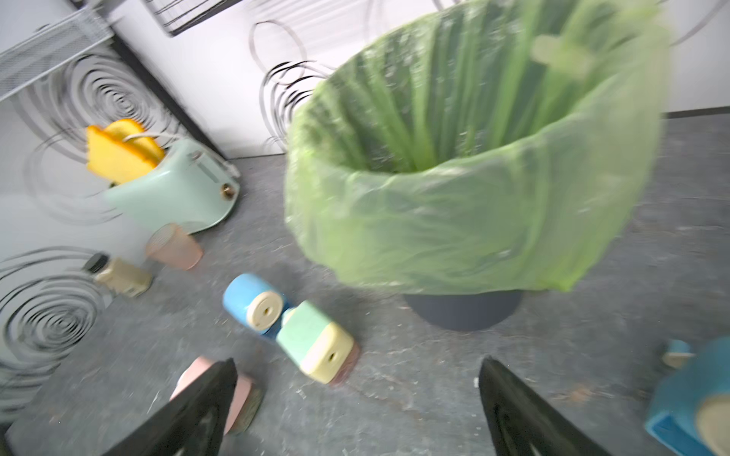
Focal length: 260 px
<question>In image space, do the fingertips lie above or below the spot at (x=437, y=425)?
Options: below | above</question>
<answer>above</answer>
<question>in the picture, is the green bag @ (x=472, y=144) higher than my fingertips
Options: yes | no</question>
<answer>yes</answer>
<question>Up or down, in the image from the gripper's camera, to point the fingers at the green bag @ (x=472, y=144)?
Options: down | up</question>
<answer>up</answer>
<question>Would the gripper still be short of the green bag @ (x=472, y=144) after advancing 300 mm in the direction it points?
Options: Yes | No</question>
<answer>No</answer>
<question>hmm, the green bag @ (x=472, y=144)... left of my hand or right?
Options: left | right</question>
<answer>right</answer>
